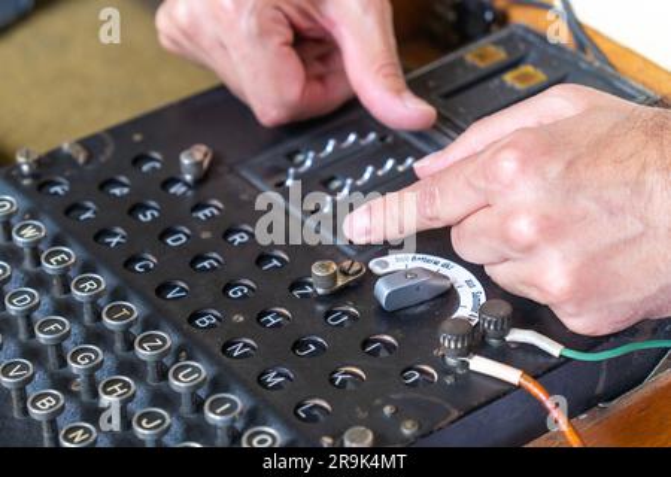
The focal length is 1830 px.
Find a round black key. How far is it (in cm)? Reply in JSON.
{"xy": [46, 413], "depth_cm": 73.4}
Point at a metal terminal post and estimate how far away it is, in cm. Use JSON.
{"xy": [336, 275], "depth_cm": 79.2}
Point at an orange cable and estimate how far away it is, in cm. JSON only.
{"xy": [552, 409], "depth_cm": 72.9}
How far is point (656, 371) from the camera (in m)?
0.794
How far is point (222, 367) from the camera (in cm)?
75.5
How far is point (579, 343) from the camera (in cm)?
76.3
